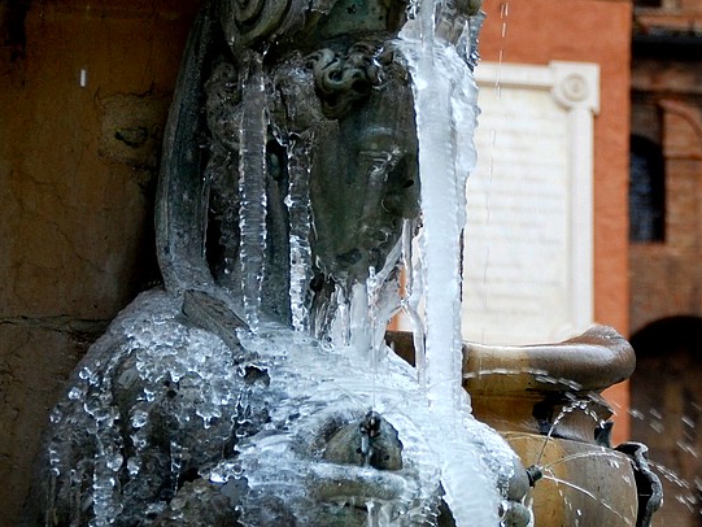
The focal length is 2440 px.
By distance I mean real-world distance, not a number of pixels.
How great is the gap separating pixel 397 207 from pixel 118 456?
0.52m

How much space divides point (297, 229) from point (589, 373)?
868 mm

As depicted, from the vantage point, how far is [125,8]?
356cm

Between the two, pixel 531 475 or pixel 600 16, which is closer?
pixel 531 475

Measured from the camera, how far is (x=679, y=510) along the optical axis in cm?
2312

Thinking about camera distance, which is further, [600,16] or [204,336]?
[600,16]

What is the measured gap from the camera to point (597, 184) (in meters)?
20.3

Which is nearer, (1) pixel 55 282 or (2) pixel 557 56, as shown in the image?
(1) pixel 55 282

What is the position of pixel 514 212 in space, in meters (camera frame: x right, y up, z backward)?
(1.30, 0.41, -19.45)

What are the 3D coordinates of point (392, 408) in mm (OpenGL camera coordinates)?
(55, -192, -3252)

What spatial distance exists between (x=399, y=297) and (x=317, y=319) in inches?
6.8

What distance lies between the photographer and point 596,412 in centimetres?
411

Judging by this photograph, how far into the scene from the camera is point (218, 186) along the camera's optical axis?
3398 millimetres

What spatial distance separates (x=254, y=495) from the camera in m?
2.99

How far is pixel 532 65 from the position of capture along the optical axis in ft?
66.6

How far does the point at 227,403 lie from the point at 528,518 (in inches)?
17.5

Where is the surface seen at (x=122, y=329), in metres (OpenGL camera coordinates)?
(-0.31, -0.09, -3.28)

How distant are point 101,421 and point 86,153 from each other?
48cm

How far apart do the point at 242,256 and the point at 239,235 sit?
1.3 inches

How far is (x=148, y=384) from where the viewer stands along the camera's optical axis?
10.4 feet

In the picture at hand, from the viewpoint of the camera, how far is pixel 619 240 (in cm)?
2057
